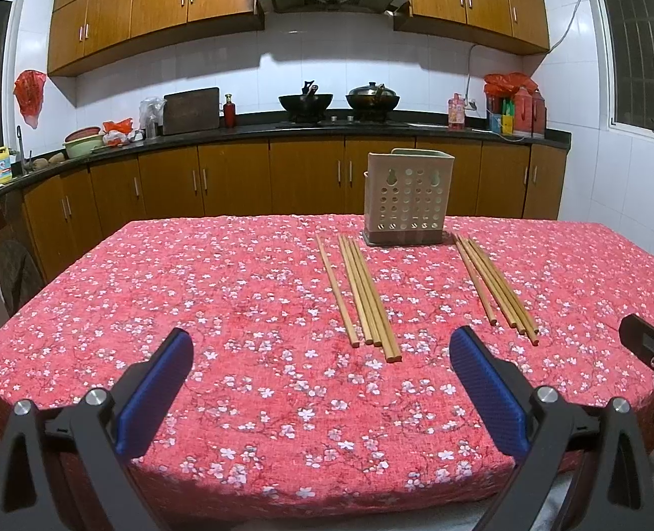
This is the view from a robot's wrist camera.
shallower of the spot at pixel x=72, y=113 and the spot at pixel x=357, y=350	the spot at pixel x=357, y=350
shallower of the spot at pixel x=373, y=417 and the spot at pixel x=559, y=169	the spot at pixel x=373, y=417
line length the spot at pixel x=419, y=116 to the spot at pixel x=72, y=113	2.73 metres
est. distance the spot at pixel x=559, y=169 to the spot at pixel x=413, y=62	1.25 metres
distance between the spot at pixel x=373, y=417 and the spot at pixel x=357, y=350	0.07 metres
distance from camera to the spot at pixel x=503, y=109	1.78 metres
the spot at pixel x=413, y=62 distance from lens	1.75 metres
